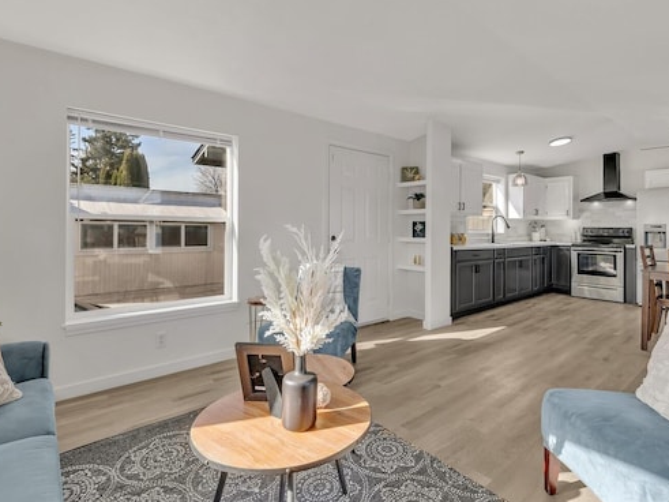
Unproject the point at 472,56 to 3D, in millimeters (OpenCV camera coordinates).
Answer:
(1031, -1447, 2750)

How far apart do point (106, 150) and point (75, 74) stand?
542 mm

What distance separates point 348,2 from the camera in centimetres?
216

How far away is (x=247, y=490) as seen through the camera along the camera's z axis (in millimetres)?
1879

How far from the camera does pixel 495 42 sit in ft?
8.34

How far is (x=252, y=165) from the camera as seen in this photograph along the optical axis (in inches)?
146

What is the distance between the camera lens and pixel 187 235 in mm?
3559

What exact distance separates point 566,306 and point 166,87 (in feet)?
19.1

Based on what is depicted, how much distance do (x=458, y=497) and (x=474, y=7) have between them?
2574 millimetres

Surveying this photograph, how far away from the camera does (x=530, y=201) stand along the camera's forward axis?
6.61 meters

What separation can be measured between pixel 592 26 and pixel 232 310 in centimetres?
350

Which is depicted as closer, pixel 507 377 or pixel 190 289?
pixel 507 377

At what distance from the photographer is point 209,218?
361cm

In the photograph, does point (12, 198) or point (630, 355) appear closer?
point (12, 198)

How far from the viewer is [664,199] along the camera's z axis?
5.38 m

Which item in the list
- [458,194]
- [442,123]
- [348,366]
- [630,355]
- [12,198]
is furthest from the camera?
[458,194]

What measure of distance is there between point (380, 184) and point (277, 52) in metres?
2.36

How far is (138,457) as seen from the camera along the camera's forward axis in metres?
2.15

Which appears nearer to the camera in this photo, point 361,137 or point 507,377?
point 507,377

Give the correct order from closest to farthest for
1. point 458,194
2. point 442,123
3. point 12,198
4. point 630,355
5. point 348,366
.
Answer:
1. point 348,366
2. point 12,198
3. point 630,355
4. point 442,123
5. point 458,194

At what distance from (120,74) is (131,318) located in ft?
6.06

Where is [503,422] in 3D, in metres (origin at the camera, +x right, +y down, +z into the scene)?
(1.07, 1.07, 2.38)

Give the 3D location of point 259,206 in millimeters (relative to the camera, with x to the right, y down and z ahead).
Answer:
(-688, -424, 3748)
